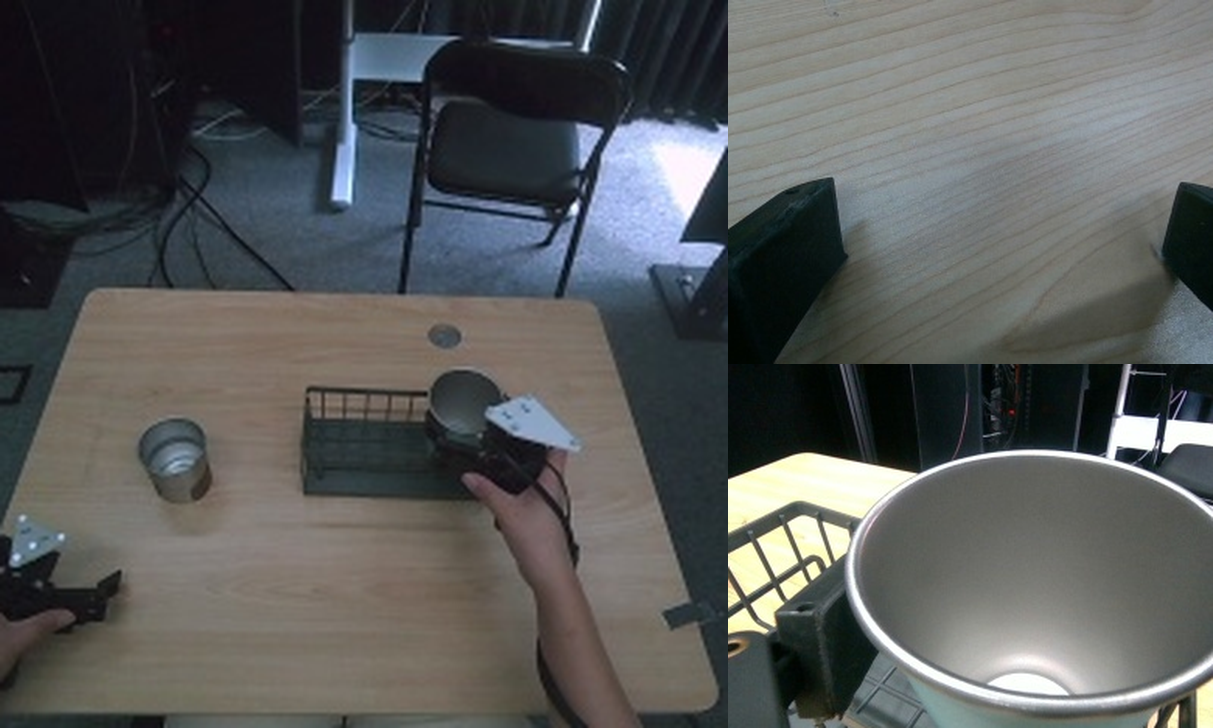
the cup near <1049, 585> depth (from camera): 126 mm.
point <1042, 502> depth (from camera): 113 mm.
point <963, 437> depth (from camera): 1417 mm.
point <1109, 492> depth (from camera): 98 mm.
